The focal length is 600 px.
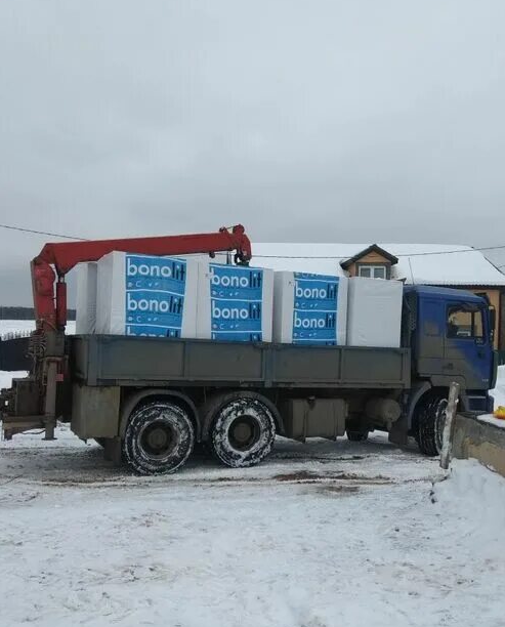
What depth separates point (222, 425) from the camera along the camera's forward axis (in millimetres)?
8828

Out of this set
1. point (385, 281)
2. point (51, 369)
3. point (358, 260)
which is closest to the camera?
point (51, 369)

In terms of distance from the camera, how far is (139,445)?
27.5 ft

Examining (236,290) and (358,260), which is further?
(358,260)

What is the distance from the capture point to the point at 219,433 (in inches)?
347

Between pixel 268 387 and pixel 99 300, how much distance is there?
9.28ft

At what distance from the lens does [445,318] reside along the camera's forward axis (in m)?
10.4

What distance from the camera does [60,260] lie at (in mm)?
9167

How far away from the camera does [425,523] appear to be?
19.2 feet

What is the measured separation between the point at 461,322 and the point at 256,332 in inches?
154

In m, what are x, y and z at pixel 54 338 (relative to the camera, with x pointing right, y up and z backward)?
(-2.83, -0.36, -8.54)

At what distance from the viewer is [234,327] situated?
8.85 meters

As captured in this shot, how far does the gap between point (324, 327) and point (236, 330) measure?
1475mm

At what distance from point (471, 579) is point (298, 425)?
4.90 meters

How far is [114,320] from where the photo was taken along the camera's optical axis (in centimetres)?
812

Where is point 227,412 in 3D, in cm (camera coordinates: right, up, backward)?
(-36, -146, -882)

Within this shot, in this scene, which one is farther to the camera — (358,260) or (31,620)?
(358,260)

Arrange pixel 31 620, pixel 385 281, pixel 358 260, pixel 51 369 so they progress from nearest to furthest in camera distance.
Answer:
1. pixel 31 620
2. pixel 51 369
3. pixel 385 281
4. pixel 358 260

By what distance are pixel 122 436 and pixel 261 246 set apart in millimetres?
28439

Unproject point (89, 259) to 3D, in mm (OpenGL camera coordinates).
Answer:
(-2553, 843, -9374)

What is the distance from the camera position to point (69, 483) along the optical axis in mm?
7805

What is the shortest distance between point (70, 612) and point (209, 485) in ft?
13.0

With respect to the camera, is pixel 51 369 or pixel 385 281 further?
pixel 385 281
